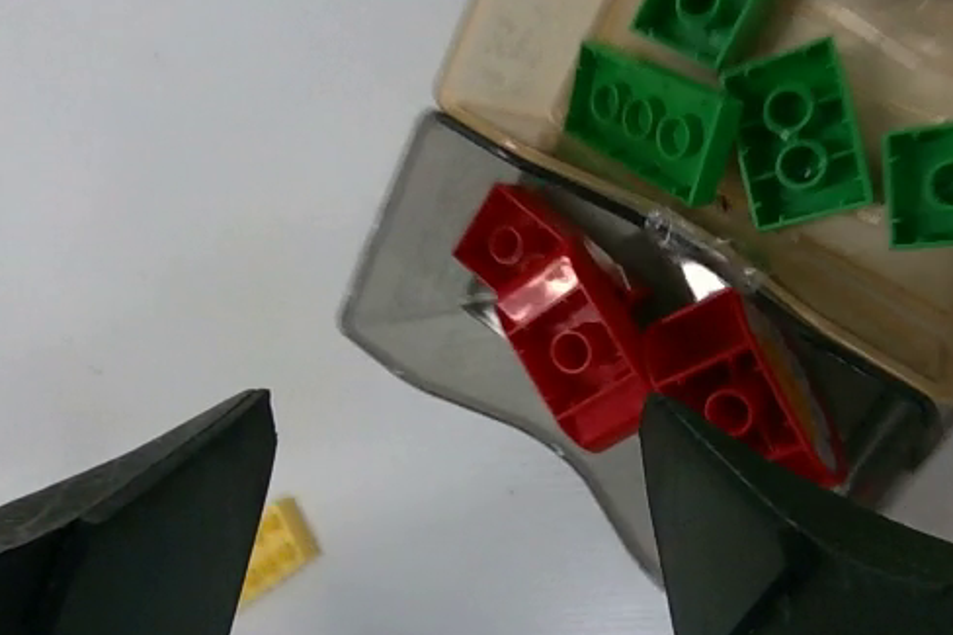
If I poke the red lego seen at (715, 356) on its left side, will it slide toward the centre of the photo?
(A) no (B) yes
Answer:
A
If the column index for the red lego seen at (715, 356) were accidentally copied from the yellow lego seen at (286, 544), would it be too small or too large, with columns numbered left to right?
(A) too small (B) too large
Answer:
A
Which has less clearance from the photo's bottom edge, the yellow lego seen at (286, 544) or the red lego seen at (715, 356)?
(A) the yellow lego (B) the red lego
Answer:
A
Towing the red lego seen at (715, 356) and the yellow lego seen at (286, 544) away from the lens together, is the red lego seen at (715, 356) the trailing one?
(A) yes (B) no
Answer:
A
